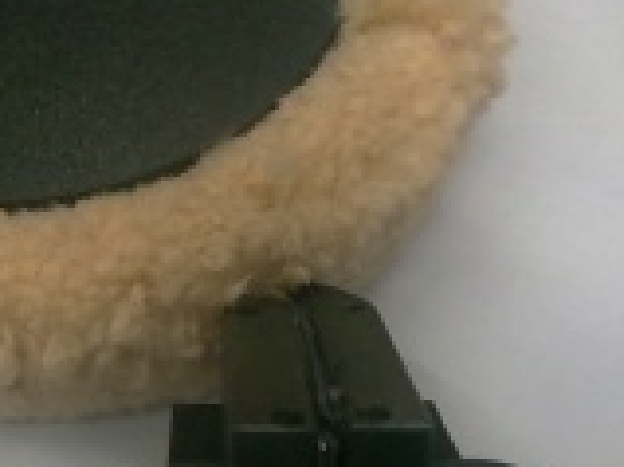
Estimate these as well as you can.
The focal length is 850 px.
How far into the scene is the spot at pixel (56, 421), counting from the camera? Roughly 9.4 centimeters.
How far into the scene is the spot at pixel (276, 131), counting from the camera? Roughly 11.0 centimeters.
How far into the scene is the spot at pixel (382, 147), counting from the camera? Roughly 10.9 centimeters.
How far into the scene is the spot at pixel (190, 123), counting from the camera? Roughly 11.4 centimeters.
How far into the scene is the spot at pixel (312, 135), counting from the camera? Roughly 10.9 centimeters.
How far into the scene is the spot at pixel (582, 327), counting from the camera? Roughly 12.8 centimeters.
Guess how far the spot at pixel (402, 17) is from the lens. Roughly 12.6 centimeters.
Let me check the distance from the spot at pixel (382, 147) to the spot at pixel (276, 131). Roughly 1.3 centimeters.
